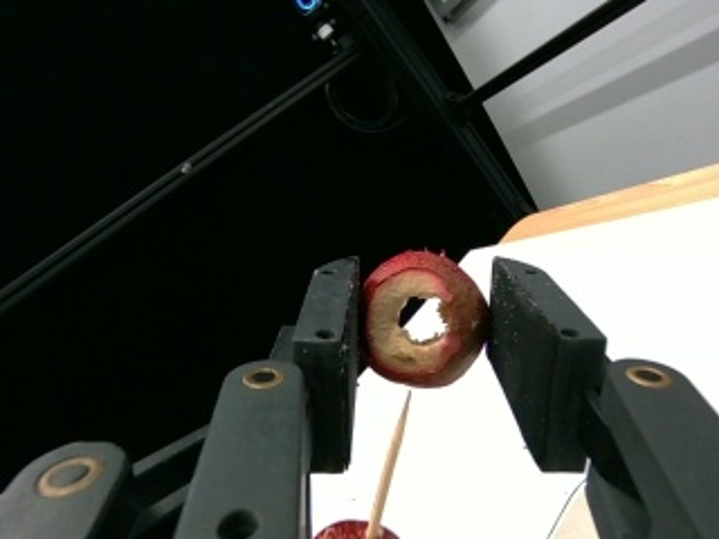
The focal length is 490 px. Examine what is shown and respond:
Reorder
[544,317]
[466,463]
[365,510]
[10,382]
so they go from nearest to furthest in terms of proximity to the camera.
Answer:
[544,317] → [466,463] → [365,510] → [10,382]

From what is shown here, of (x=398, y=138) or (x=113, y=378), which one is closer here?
(x=113, y=378)

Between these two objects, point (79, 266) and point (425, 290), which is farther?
point (79, 266)

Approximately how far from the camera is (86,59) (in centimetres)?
126.5

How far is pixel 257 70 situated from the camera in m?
1.44

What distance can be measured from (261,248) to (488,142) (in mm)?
811

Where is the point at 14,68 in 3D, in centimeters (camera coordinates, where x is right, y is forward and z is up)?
(-82.8, 120.7, 48.4)

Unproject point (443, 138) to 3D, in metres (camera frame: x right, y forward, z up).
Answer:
(0.266, 1.521, 0.413)

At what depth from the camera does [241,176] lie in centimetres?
140.8

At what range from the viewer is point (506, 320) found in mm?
90

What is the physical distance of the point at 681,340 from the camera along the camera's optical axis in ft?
0.88

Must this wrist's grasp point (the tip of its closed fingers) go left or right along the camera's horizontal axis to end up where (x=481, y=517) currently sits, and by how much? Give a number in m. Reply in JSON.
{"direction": "right", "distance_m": 0.053}

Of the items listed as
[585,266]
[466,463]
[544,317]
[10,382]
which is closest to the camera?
[544,317]

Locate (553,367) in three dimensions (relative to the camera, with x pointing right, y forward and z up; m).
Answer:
(0.029, 0.071, -0.015)

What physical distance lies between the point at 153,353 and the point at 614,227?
3.918 ft

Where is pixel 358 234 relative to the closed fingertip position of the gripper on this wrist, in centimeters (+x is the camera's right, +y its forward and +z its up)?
(-1.6, 142.5, 11.6)

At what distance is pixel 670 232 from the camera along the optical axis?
1.170 feet

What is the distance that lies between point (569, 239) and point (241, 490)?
0.47m

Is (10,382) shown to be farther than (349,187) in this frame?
No

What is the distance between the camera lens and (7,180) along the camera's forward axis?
3.913ft

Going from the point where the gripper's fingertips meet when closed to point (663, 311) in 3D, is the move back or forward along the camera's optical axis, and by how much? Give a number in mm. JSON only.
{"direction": "forward", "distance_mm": 184}

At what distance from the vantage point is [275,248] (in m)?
1.44

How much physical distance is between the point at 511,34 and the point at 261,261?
1057 millimetres

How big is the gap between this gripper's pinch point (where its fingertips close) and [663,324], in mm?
245

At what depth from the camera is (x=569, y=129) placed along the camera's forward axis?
1.60 metres

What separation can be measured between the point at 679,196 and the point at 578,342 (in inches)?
17.47

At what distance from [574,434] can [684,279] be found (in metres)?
0.29
